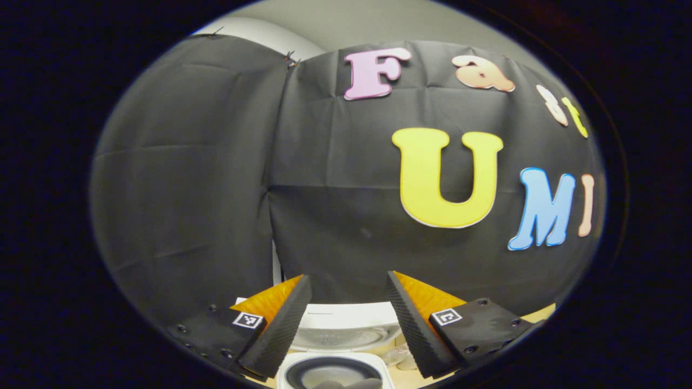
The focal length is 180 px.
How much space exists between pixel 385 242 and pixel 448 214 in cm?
23.2

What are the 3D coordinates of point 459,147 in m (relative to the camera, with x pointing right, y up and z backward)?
(0.354, 0.175, -0.435)

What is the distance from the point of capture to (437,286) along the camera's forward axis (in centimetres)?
47.8

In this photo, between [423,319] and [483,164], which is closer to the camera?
[423,319]

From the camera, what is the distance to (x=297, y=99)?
0.693 meters

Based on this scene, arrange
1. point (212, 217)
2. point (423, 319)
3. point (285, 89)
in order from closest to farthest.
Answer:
point (423, 319) < point (212, 217) < point (285, 89)

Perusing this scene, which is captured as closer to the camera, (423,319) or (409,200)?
(423,319)

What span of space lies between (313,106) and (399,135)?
1.412ft

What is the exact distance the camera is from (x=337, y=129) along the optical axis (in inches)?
24.16

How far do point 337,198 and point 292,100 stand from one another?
600 millimetres

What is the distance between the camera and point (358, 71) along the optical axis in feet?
1.903

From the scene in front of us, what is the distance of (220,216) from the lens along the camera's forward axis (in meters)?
0.517

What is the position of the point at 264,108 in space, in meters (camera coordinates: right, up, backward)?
(-0.386, 0.471, -0.643)

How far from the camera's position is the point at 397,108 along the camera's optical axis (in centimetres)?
52.0

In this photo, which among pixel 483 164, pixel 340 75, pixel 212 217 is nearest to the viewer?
pixel 483 164

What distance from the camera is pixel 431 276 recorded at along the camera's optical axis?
1.598 feet

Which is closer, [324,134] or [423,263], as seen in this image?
[423,263]

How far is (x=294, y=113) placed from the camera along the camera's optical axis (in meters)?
0.689

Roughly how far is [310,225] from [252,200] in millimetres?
272

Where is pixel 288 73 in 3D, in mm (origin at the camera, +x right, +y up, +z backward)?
(-337, 810, -701)

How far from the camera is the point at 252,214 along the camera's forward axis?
0.642m

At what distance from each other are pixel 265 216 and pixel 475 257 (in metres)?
0.840

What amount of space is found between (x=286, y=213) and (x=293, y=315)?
0.640 metres
